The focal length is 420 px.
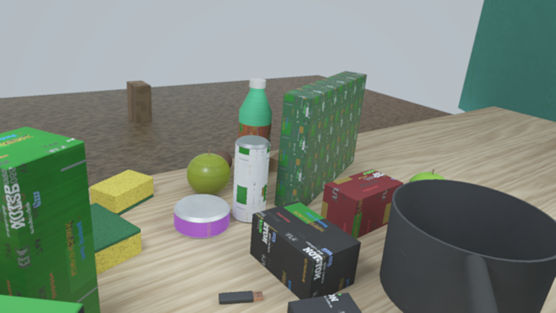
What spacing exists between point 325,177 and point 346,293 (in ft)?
1.09

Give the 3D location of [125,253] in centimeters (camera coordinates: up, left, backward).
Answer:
(-12.7, 20.2, -55.6)

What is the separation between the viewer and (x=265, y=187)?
0.67 metres

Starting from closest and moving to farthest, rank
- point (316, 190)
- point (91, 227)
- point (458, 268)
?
point (91, 227), point (458, 268), point (316, 190)

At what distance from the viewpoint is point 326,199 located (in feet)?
2.21

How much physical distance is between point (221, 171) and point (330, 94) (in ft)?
0.75

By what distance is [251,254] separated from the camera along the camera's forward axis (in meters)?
0.60

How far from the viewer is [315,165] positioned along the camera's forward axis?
28.89 inches

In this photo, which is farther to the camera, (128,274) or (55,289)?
(128,274)

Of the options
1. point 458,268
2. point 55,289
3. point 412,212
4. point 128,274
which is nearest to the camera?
point 55,289

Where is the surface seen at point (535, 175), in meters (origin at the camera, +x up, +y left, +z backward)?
(-0.044, -0.595, -0.976)

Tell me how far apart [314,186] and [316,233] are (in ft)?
0.73

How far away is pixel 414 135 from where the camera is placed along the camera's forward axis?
3.921 feet

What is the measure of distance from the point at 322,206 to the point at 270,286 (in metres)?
0.18

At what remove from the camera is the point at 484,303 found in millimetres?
332

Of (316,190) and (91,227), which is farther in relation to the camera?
(316,190)

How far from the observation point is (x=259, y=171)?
642 mm

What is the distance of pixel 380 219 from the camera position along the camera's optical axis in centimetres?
68.8

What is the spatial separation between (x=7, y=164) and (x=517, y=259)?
1.982ft

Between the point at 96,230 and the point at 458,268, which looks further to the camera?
the point at 96,230

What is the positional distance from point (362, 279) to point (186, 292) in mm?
231

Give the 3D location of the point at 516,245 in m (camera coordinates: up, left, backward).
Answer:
(-0.122, -0.326, -0.577)

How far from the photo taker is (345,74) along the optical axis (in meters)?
0.86
